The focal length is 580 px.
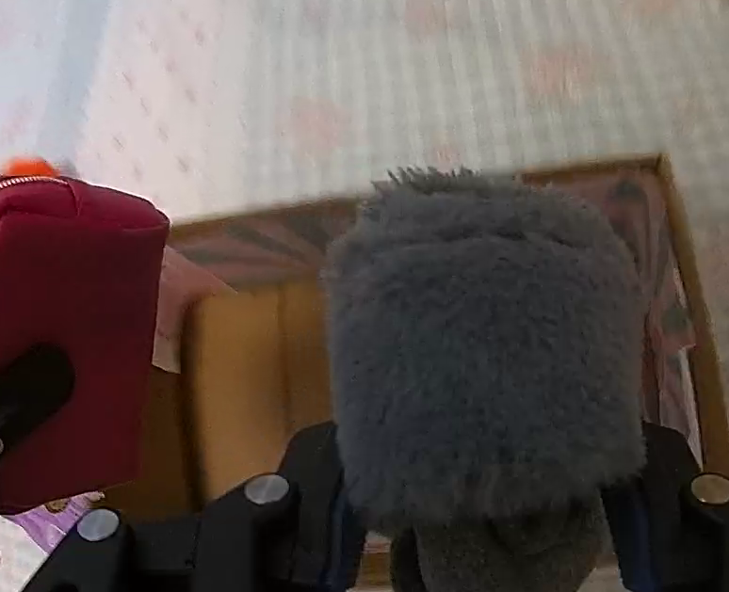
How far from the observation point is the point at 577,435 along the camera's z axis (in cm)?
8.3

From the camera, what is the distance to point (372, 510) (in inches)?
3.35

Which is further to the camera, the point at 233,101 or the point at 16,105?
the point at 16,105

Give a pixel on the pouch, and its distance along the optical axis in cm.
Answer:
[50, 335], 14.9 cm

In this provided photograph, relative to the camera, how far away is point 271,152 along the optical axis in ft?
1.263

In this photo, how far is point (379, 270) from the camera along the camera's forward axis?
0.095m

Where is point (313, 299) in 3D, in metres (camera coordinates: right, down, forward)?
(-0.031, 0.003, 0.347)

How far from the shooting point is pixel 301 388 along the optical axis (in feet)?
1.115

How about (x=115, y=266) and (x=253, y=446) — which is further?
(x=253, y=446)

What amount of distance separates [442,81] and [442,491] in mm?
324

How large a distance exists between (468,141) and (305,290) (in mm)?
135

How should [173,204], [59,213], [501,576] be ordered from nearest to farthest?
[501,576], [59,213], [173,204]

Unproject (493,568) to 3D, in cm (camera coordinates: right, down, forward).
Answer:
(2.0, 4.7, 8.9)

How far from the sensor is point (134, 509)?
29.4cm

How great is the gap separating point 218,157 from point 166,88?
92 millimetres

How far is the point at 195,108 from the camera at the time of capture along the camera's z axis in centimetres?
41.4

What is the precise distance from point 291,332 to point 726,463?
247 mm

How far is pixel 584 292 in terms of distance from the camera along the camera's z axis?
3.46 inches
